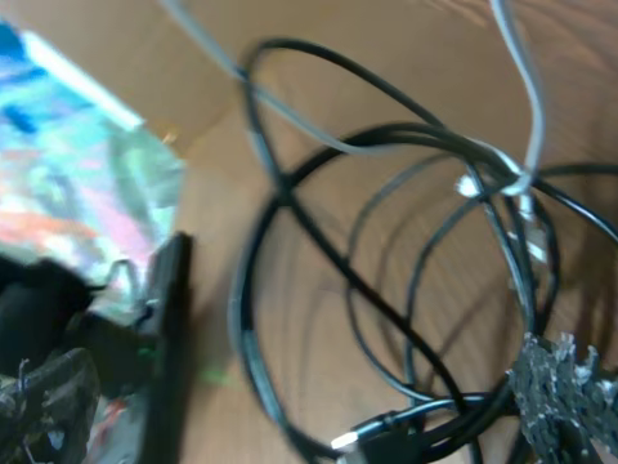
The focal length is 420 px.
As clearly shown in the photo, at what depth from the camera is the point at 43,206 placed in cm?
87.2

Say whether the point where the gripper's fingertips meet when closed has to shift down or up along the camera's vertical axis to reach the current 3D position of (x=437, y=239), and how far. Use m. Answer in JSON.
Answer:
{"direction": "up", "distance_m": 0.030}

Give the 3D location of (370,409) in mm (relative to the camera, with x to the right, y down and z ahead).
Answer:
(32, 93, 220)

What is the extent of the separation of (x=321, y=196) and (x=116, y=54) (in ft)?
1.891

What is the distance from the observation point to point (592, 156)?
21.4 centimetres

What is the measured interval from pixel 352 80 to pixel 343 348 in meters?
0.328

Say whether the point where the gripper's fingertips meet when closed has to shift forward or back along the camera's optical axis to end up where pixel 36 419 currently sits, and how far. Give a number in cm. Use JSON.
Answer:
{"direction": "back", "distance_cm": 2.1}

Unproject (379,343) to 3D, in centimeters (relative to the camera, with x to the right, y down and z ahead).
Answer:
(4.0, 6.4, 24.0)

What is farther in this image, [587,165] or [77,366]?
[587,165]

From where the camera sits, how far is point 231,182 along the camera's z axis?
0.564 meters

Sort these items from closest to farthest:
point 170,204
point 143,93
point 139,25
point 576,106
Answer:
point 576,106 → point 139,25 → point 143,93 → point 170,204

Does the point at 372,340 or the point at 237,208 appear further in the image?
the point at 237,208

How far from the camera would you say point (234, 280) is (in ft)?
1.321

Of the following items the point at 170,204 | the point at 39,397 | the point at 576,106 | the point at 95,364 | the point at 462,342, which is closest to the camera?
the point at 39,397

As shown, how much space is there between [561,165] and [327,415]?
0.185 m

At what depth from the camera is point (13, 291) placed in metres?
0.292

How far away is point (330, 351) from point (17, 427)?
0.685ft

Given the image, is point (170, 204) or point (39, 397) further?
point (170, 204)

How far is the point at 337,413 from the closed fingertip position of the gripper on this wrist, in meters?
0.154

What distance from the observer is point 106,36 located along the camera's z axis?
709 millimetres

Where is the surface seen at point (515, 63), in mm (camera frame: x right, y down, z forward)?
(145, -118, 296)

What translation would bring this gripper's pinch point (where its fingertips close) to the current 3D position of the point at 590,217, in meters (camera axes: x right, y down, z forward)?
(0.130, -0.041, 0.096)

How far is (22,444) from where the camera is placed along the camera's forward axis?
0.070m

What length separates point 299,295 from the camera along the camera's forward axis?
318mm

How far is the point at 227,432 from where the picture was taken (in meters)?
0.286

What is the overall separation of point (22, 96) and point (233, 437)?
0.799 metres

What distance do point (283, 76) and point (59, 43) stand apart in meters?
0.400
